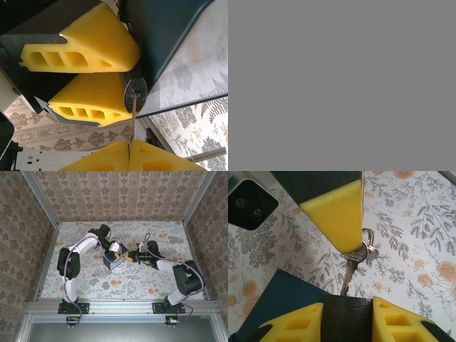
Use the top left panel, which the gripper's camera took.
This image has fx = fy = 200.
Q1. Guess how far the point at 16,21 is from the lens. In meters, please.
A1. About 0.130 meters.

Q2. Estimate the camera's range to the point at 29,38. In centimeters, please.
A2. About 10.4 centimeters.

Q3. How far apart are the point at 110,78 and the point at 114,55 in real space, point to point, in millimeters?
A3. About 44 millimeters.

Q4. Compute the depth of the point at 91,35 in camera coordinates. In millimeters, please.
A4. About 100 millimeters.

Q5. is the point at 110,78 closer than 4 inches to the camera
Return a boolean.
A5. False

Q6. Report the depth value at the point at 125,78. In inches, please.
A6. About 4.4 inches.

